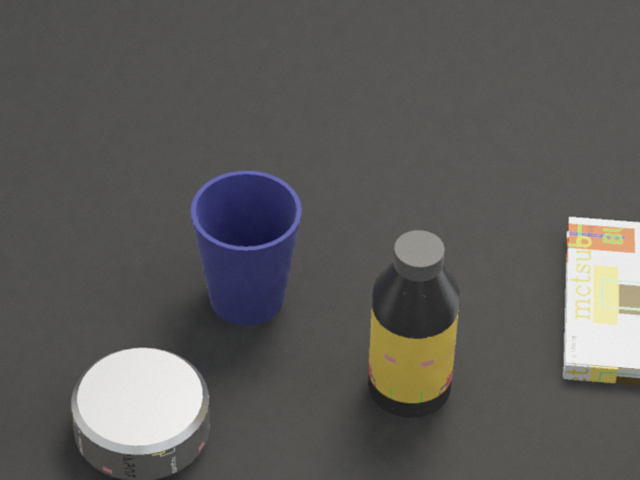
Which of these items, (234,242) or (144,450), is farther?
(234,242)

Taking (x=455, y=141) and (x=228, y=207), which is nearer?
(x=228, y=207)

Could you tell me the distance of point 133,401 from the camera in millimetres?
1371

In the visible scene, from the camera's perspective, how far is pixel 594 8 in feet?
5.53

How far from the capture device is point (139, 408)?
136.7 cm

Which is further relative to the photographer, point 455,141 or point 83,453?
point 455,141

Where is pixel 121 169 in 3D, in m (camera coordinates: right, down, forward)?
(-0.139, -0.049, 1.558)

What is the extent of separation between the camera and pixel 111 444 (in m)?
1.35

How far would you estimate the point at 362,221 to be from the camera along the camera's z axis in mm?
1528

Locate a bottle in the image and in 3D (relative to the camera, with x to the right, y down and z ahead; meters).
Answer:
[413, 329], at (0.057, 0.054, 1.348)

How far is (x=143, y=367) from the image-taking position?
1.39 meters

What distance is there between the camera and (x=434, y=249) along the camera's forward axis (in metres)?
1.33

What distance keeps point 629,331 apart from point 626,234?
0.09m

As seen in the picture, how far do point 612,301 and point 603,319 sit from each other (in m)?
0.02

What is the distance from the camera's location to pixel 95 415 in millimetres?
1363

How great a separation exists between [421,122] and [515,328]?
202 millimetres

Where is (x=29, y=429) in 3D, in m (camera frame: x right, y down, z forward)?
(-0.183, 0.119, 1.399)

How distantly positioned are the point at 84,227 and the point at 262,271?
0.17 m
